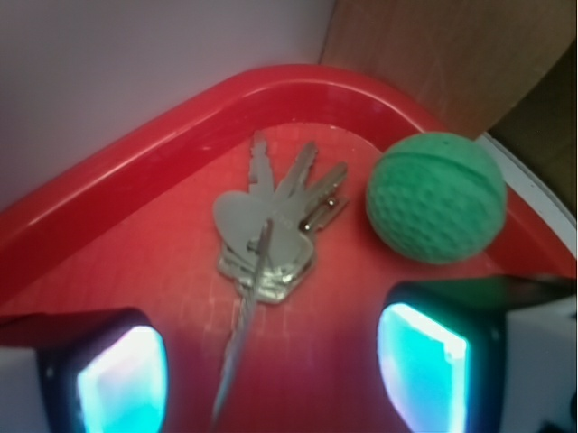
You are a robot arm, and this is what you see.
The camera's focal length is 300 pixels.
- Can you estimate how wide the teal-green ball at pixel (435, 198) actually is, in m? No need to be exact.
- Around 0.04 m
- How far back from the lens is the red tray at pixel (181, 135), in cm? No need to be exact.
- Around 10 cm
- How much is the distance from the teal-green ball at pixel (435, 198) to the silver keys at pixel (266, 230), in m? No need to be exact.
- Around 0.05 m
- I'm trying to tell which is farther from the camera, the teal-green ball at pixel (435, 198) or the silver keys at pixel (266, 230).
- The silver keys
